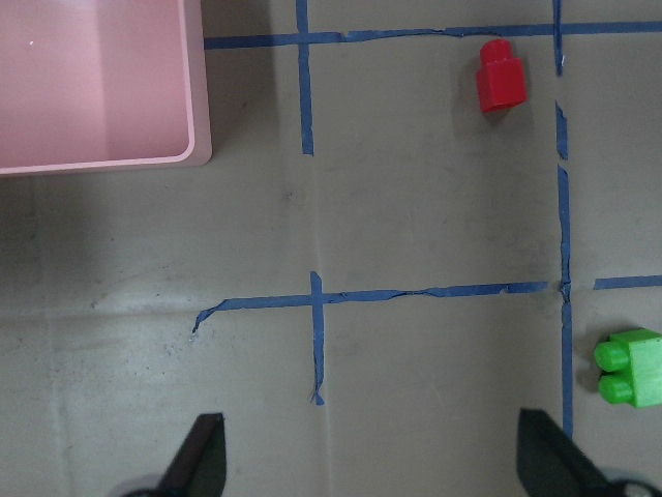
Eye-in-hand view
How much should the hand move in the plane normal to the approach direction to point right at the red block located at (500,77) in millimetres? Roughly is fine. Digits only. Positive means left and up.
[-131, 182]
How far am I from the green block located at (628,368), measured at the fingertips in millimetres? Roughly is fine. Digits only.
381
How far ahead, along the approach direction, is the red block located at (500,77) from the gripper fingers in millimetres? Roughly is fine. Digits only.
270
